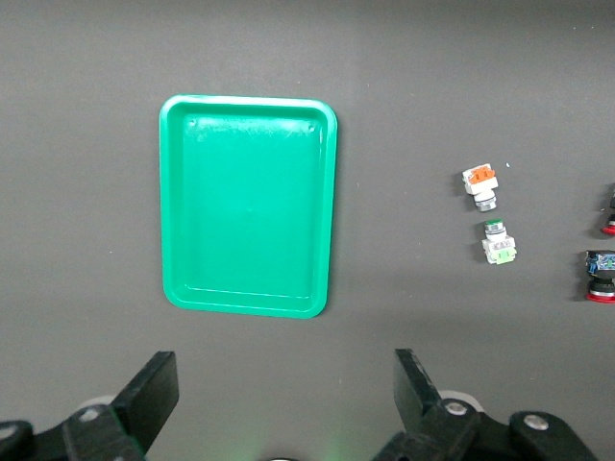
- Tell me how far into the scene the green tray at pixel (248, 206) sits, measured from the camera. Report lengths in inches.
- 23.3 in
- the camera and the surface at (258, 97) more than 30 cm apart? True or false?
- True
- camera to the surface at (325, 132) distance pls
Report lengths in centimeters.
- 54.2 cm
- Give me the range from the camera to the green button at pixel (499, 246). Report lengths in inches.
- 21.6 in
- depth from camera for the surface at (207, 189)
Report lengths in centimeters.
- 59.2 cm
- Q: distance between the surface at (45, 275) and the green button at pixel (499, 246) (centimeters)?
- 75.4 cm
